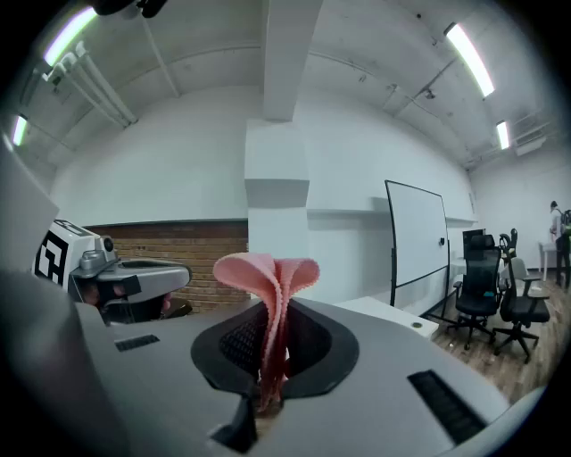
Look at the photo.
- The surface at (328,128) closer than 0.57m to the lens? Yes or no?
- no
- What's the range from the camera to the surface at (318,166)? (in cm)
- 103.4cm
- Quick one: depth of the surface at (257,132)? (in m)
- 0.806m
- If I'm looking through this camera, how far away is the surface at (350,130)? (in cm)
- 117.1cm
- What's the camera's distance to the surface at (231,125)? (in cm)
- 98.1cm
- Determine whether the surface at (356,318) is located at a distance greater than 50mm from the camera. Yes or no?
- yes
